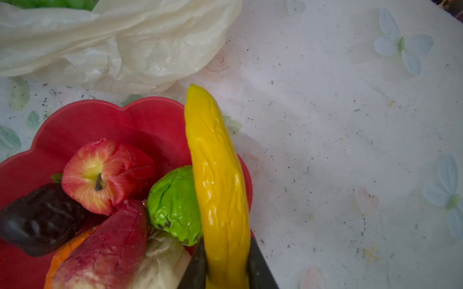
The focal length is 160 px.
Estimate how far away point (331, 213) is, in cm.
22.0
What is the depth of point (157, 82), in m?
0.169
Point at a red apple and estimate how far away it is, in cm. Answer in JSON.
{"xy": [110, 172], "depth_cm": 13.6}
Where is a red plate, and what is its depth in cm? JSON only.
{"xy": [147, 124], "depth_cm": 18.1}
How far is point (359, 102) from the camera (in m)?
0.247
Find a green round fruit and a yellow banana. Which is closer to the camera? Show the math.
Green round fruit: at (172, 206), depth ≈ 13.7 cm
Yellow banana: at (217, 172), depth ≈ 7.3 cm
Depths: 7.3 < 13.7
Closer to the camera: yellow banana
